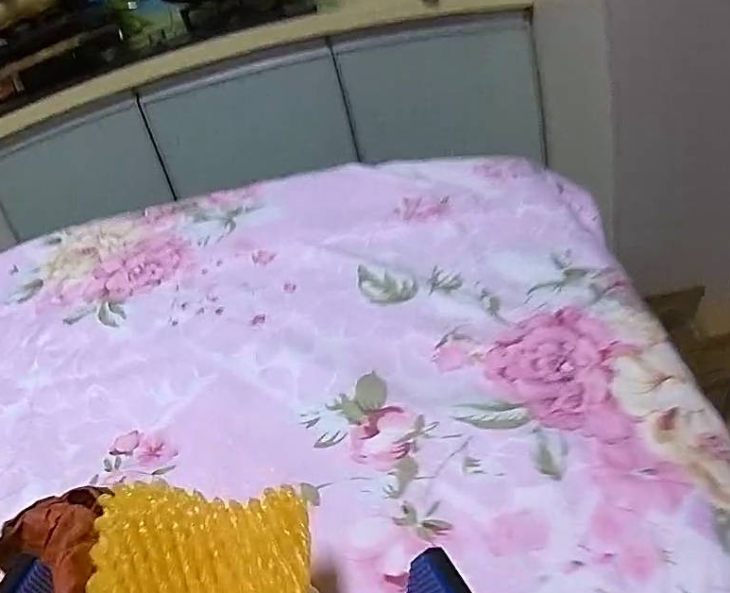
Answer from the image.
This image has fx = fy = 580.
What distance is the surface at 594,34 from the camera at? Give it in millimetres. around 789 millimetres
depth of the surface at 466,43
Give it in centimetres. around 100 centimetres
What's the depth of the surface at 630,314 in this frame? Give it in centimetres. around 28 centimetres
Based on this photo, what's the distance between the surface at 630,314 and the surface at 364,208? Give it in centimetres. around 21 centimetres
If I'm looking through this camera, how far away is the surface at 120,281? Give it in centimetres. around 39 centimetres
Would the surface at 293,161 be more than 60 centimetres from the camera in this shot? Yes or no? yes
